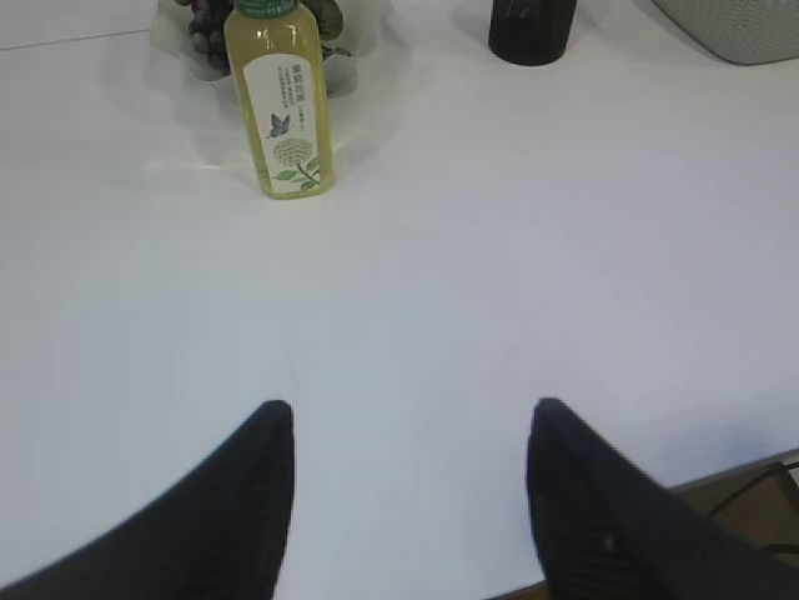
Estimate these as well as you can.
Looking through the camera, the bottle seen at (270,34) is about 0.389 meters away.
Relative to where the jaws point in the wrist view, the bottle seen at (270,34) is 0.078 meters up.
The left-right offset of the bottle seen at (270,34) with respect to the end effector is 0.086 meters to the left.
